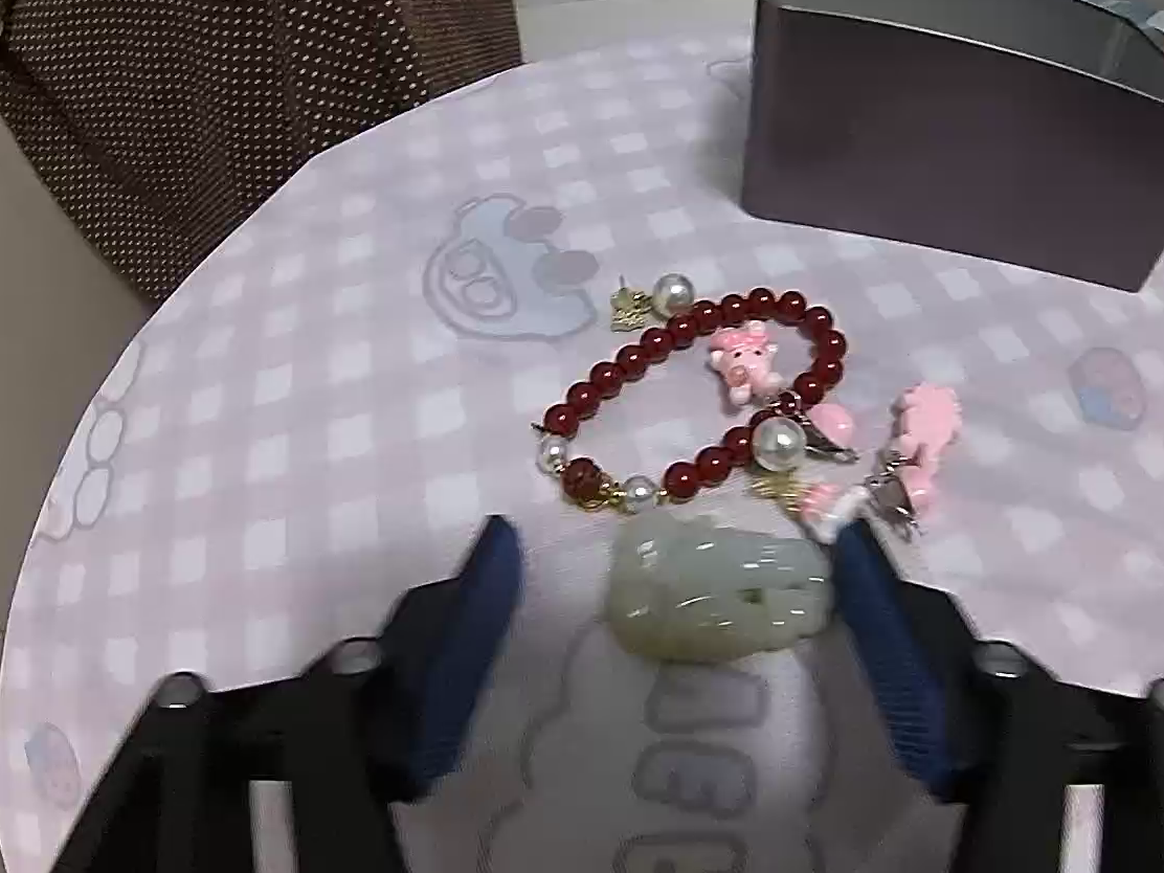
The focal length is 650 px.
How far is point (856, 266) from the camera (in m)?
0.18
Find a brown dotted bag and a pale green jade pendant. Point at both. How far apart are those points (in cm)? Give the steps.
Brown dotted bag: pixel (260, 5), depth ≈ 38.0 cm
Pale green jade pendant: pixel (720, 591), depth ≈ 11.3 cm
Offset across the image ≈ 49.1 cm
Depth offset = 38.0 - 11.3 = 26.7 cm
Distance = √(offset across the image² + depth offset²) = √(49.1² + 26.7²) = 55.9 cm
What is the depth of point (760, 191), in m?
0.18
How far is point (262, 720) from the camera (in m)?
0.06
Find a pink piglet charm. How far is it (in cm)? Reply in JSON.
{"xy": [741, 356], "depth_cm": 14.7}
